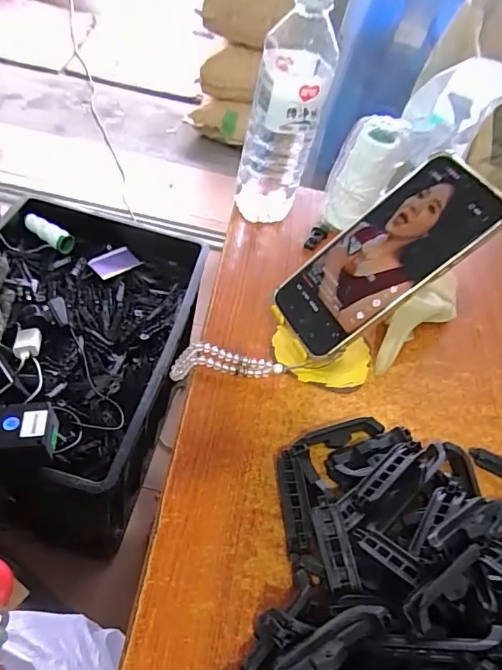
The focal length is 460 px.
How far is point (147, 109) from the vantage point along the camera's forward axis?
2067 millimetres

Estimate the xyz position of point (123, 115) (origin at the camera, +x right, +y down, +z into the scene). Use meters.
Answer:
(-0.525, -0.850, 1.962)

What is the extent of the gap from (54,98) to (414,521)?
221.9 centimetres

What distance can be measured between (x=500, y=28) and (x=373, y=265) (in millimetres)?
1220

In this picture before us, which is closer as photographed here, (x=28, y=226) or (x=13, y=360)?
(x=13, y=360)

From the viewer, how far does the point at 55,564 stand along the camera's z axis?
0.75m

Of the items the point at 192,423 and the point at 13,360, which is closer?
the point at 192,423

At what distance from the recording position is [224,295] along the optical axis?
0.47 metres

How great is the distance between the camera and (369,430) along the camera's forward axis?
38.5cm

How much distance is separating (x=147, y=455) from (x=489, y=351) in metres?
0.70

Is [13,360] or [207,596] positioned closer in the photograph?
[207,596]

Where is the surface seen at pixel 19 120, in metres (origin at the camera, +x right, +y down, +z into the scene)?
(-0.921, -0.823, 1.890)

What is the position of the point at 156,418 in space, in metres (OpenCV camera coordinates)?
(-0.212, 0.187, 0.983)

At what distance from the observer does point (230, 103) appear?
6.346 ft

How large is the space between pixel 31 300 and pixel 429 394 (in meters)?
0.72

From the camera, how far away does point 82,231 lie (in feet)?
3.29

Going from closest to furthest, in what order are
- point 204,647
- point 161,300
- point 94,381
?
point 204,647 → point 94,381 → point 161,300

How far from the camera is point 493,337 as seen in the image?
522mm

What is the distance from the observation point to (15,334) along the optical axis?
0.80m

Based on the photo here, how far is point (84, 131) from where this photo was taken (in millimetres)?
1907

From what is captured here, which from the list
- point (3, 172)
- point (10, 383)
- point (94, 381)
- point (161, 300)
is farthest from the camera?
point (3, 172)

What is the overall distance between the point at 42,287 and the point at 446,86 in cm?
84.7

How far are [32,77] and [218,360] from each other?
221.7 cm
